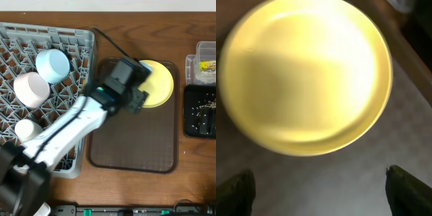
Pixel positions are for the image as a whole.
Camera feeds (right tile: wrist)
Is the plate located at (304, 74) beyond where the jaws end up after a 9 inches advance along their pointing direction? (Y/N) N
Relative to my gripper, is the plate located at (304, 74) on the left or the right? For the plate located at (304, 74), it's left.
